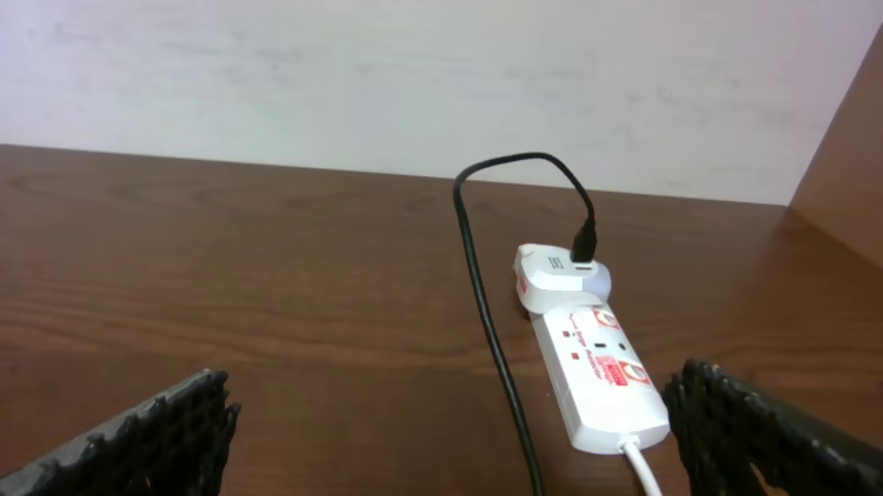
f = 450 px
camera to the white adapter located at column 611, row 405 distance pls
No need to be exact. 11 inches.
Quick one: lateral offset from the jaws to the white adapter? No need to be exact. Right 4 inches.
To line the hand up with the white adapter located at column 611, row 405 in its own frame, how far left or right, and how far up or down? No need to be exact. Right 4 inches; down 5 inches.
